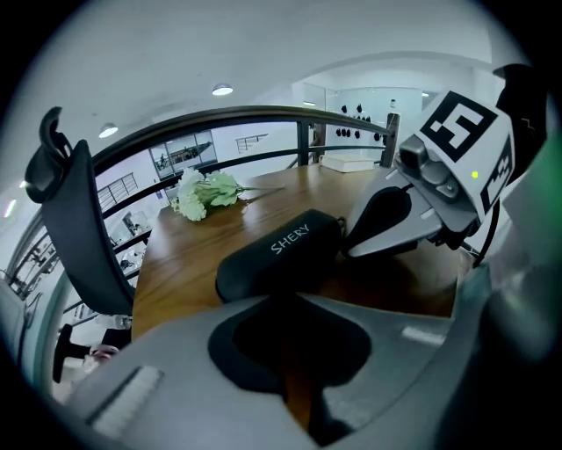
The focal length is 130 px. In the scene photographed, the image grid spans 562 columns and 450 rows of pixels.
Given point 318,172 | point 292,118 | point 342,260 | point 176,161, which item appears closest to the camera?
point 342,260

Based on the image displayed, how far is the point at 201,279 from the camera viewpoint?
0.497 ft

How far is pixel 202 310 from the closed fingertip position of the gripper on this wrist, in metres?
0.10

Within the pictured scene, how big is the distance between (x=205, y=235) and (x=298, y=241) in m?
0.18

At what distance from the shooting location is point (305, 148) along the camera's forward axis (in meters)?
0.70

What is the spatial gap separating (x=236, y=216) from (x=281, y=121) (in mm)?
584

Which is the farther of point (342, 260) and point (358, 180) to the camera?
point (358, 180)

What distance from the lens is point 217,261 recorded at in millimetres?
175

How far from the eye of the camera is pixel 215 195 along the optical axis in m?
0.29

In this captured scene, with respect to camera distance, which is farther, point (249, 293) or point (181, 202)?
point (181, 202)

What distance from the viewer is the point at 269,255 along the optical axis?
113mm

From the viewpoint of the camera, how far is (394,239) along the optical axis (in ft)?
0.33

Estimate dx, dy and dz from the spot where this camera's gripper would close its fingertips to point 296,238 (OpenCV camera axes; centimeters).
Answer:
(0.5, -4.3, 1.8)

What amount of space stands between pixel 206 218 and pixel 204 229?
4.3 centimetres

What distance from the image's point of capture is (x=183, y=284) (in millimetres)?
144

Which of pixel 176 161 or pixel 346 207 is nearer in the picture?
pixel 346 207

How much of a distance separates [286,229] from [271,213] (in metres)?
0.14

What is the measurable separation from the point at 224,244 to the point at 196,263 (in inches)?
2.02

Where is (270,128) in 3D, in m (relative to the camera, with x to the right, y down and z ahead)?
(-0.375, -2.931, 3.394)

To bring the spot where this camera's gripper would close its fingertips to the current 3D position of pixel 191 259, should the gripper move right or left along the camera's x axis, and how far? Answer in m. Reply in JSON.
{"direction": "left", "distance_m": 0.147}

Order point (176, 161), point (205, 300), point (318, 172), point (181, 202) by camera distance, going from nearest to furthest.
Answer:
point (205, 300)
point (181, 202)
point (318, 172)
point (176, 161)

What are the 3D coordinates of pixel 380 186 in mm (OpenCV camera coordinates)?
(111, -47, 128)

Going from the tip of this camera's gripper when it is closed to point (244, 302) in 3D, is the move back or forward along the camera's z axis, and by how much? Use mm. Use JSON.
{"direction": "back", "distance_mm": 28}

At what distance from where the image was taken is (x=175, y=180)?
0.45 m

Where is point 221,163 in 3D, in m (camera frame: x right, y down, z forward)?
(-0.269, -0.282, 0.524)

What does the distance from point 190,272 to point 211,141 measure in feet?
18.58

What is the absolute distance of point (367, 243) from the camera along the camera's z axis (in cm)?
12.1
